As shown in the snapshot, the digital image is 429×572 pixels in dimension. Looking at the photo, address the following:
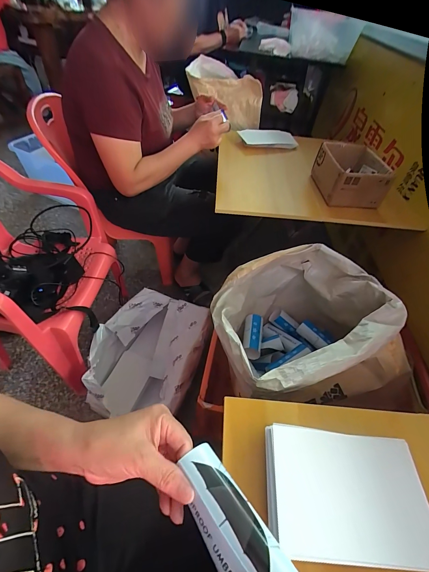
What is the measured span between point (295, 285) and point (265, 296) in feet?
0.310

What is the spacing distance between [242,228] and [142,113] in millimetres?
484

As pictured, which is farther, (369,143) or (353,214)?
(369,143)

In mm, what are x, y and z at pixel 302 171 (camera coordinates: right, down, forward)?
(333, -433, 1037)

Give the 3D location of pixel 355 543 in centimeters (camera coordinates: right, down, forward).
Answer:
(15.0, 27.5, 29.2)

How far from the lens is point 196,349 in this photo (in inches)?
33.91

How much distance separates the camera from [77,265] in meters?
0.852

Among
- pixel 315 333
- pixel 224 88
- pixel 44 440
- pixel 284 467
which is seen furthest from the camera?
pixel 224 88

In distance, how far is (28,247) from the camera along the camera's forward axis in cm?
91.0

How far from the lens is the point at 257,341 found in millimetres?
714

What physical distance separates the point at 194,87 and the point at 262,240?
93.7 centimetres

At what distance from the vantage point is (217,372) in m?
1.030

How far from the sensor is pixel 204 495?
0.237m

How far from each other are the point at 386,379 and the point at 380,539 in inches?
13.28

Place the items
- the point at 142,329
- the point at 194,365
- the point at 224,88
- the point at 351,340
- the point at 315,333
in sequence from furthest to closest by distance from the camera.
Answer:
the point at 224,88
the point at 142,329
the point at 194,365
the point at 315,333
the point at 351,340

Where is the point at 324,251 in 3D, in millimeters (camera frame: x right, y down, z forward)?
(262, -83, 653)

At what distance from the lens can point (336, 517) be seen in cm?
30.8

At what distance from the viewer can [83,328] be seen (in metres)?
1.089

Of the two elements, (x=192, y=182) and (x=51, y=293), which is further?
(x=192, y=182)

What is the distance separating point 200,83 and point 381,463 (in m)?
1.573

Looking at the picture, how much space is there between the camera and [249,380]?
480 mm

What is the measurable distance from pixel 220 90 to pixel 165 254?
822 millimetres
